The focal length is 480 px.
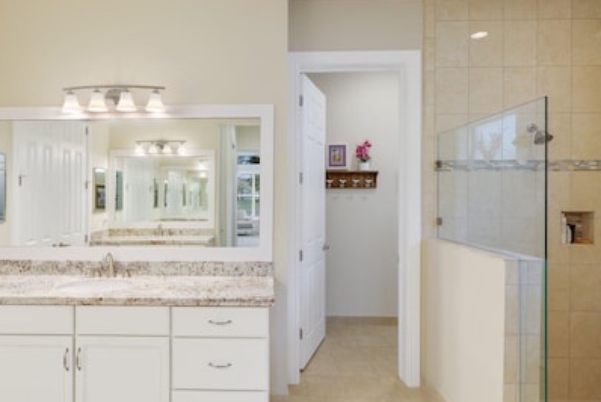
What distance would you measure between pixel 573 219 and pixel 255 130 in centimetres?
217

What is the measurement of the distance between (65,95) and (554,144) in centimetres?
313

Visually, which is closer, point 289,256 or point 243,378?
point 243,378

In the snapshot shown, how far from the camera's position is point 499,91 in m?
3.28

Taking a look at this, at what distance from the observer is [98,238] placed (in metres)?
2.86

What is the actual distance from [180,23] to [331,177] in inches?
93.0

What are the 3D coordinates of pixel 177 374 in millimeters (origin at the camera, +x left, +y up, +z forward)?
(608, -844, 2322)

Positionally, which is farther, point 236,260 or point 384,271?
point 384,271

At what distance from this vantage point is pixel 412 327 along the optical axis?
11.0 ft

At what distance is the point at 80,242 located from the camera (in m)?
2.84

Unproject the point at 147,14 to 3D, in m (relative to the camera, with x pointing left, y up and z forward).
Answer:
(0.94, 1.14, 2.80)

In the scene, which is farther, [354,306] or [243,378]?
[354,306]

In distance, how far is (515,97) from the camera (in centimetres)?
328

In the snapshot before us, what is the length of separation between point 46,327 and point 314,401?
1700mm

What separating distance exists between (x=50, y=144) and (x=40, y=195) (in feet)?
1.06

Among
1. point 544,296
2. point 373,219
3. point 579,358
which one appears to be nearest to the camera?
point 544,296

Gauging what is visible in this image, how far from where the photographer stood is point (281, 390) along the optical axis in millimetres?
2981

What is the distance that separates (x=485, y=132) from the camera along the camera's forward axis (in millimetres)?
2652

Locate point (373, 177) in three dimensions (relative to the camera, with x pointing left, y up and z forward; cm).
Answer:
(-70, 24, 482)

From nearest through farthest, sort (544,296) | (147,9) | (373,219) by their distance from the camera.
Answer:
(544,296) → (147,9) → (373,219)

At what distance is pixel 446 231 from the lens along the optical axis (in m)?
3.20

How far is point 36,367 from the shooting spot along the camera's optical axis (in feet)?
7.44

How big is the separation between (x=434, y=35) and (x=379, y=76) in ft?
5.07
